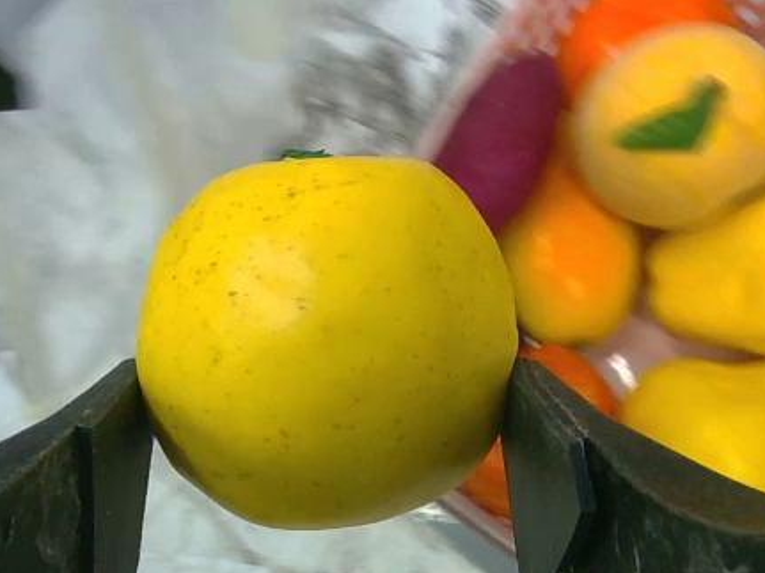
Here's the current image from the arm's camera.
The z-distance from the camera to the yellow fruit at (x=329, y=336) is 10.9 centimetres.
The yellow fruit at (x=329, y=336) measures 7.0 centimetres across.
The yellow pepper at (x=755, y=419) has a depth from the camera of 26.6 centimetres.
